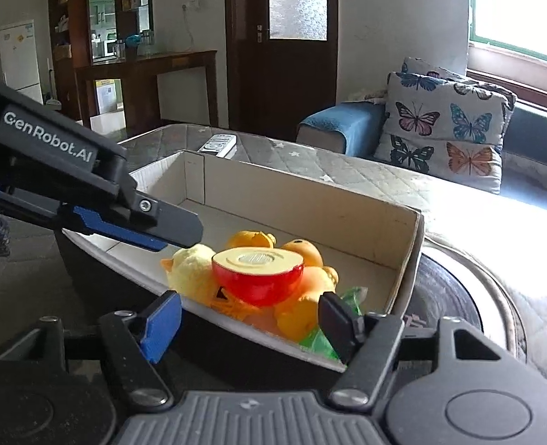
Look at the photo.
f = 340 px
the point at (511, 390) depth estimate: 0.05 m.
straight-line distance the point at (15, 3) to the point at (511, 390): 4.92 m.
the point at (236, 216) distance from lens: 0.39 m.
range the point at (310, 19) to the point at (210, 173): 2.23 m.
Distance (the point at (378, 104), the point at (236, 216)): 1.44 m.
